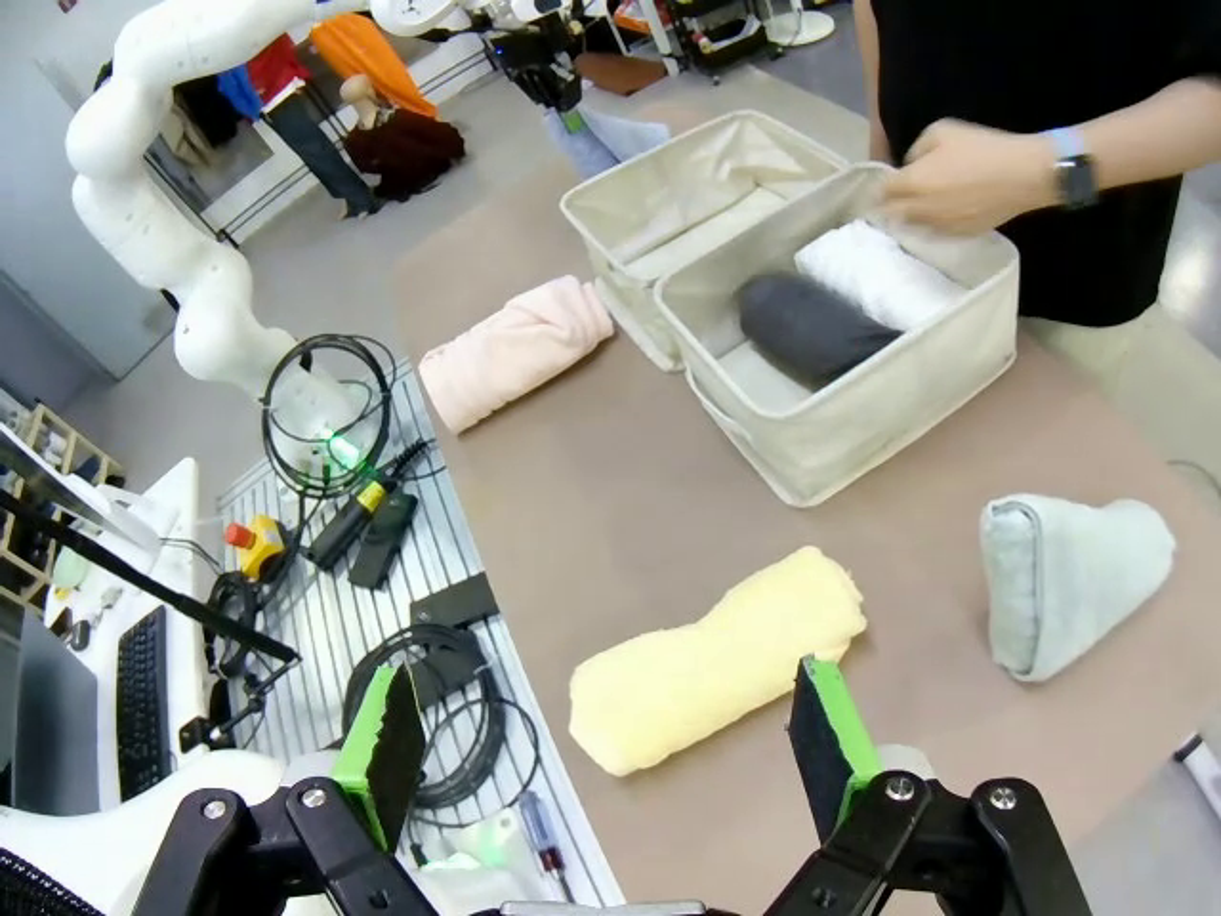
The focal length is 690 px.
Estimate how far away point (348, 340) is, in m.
1.01
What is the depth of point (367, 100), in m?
2.87
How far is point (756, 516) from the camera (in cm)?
62.2
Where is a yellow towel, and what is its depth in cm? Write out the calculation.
Position in the image: (716, 659)
Edge pixels: (572, 738), (857, 590)
Apparent span = sqrt((857 - 572)^2 + (738 - 590)^2) = 321 px
Actual span: about 24.1 cm
Distance from the camera = focal length * actual span / apparent span = 690 * 24.1 / 321 = 51.8 cm
